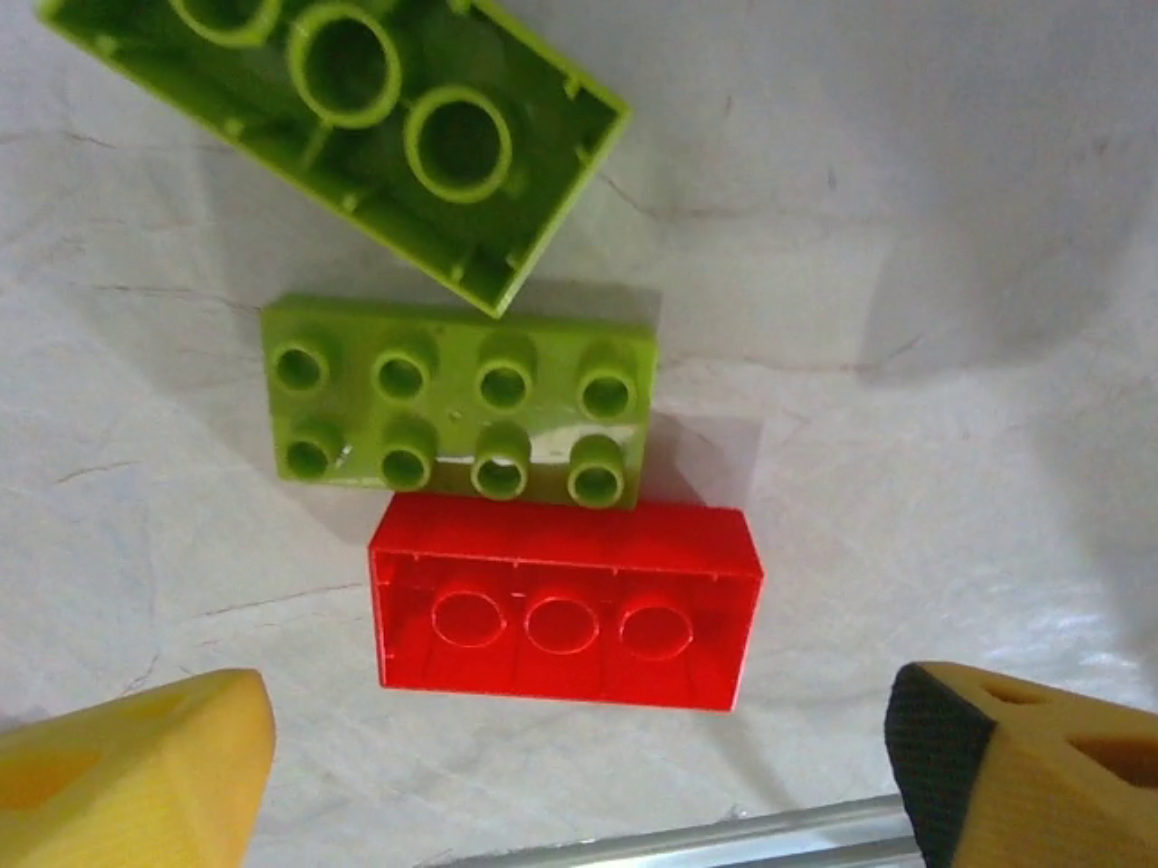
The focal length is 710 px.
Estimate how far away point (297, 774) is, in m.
0.17
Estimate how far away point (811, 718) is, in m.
0.16
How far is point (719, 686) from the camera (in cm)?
12.8
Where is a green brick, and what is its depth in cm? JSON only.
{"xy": [424, 116], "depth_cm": 8.7}
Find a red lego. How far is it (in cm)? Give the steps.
Position in the image: (516, 597)
Opposite edges: (374, 584), (753, 611)
Size in pixels = sqrt((753 - 374)^2 + (611 - 584)^2) = 380 px
Real size: about 6.3 cm
Distance = focal length * real size / size in pixels = 710 * 6.3 / 380 = 11.8 cm
